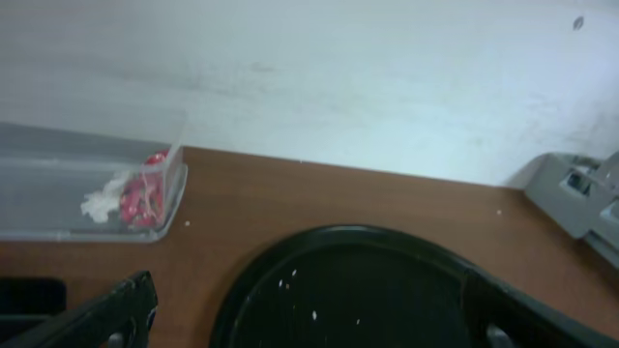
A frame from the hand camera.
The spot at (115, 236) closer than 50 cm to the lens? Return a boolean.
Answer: True
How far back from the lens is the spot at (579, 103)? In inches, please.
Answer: Around 23.8 in.
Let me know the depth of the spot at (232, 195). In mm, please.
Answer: It's about 499 mm away.
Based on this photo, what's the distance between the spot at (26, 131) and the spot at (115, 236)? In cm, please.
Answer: Roughly 36.7 cm in a straight line.
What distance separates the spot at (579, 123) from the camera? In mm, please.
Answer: The camera is 626 mm from the spot at (579, 123).
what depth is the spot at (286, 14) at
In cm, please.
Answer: I'd say 50.9 cm.
